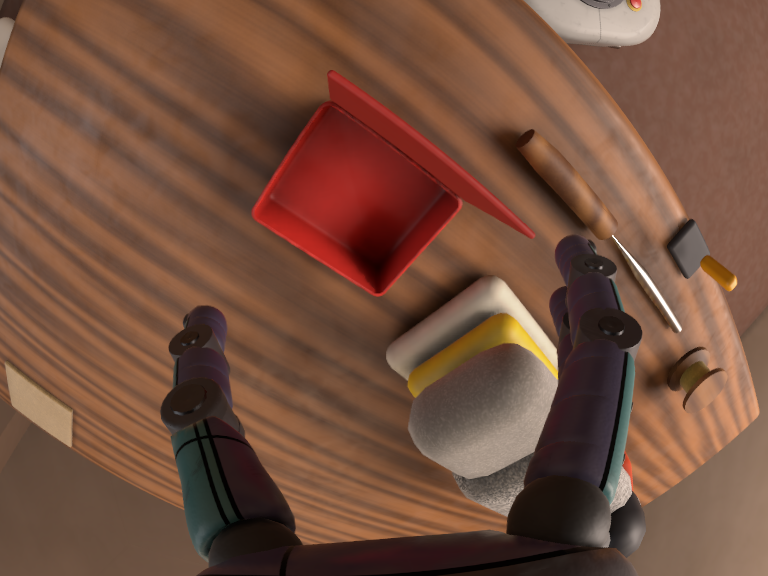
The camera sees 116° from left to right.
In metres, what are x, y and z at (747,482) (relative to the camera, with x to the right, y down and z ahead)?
(1.770, 0.947, 1.045)

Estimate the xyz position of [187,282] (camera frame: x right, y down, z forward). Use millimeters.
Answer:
(-210, -6, 366)

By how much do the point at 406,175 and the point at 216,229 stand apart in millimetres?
186

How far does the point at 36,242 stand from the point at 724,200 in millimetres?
1979

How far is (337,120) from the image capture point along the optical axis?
0.287 metres

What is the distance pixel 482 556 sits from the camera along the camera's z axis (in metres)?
0.028

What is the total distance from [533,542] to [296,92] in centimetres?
32.0

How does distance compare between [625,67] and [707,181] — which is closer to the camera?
[625,67]

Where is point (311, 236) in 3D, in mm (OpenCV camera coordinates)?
(-62, -44, 320)

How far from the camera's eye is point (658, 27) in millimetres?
764

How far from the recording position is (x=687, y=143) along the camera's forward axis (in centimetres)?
96.0

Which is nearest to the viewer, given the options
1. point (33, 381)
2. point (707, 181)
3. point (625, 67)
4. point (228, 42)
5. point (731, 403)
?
point (228, 42)

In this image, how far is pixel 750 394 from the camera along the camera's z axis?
543mm

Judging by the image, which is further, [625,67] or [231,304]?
[625,67]

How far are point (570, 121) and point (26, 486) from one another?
1.749 m

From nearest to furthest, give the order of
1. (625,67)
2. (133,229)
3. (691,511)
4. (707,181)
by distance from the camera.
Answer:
(133,229) < (625,67) < (707,181) < (691,511)

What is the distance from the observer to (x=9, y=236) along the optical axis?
1.053ft

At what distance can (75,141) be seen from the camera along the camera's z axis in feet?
0.905

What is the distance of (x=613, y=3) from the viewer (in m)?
0.559

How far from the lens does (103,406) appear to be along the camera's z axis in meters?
0.482

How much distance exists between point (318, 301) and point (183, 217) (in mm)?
162

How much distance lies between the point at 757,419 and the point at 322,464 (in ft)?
6.984

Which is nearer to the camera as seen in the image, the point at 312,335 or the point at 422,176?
the point at 422,176
